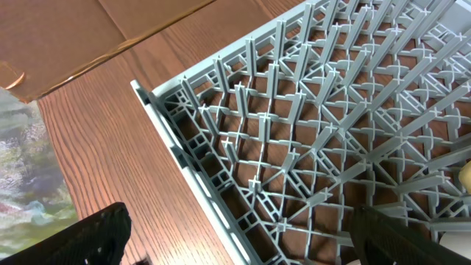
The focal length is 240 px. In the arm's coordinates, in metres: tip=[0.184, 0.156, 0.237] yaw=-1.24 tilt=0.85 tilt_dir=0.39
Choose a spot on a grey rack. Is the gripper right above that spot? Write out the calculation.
Grey rack: at (422, 96)
Where the gripper would land: (248, 227)
Gap right in the picture ~ 0.267 m
Gap up in the picture ~ 0.187 m
Picture right, in the arm's axes = (cos(yaw), sin(yaw)) = (cos(-1.24), sin(-1.24)) = (0.325, -0.946)
Picture up, in the arm's axes = (-sin(yaw), cos(yaw)) = (0.946, 0.325)
Move = gap right * picture right + gap up * picture up = 0.267 * (0.325, -0.946) + 0.187 * (0.946, 0.325) = (0.264, -0.192) m
New position = tip + move = (0.184, 0.156) + (0.264, -0.192) = (0.448, -0.036) m
Distance to move = sqrt(0.264**2 + (-0.192)**2) = 0.326 m
Lined up (within 0.02 m)? 0.326 >= 0.02, so no
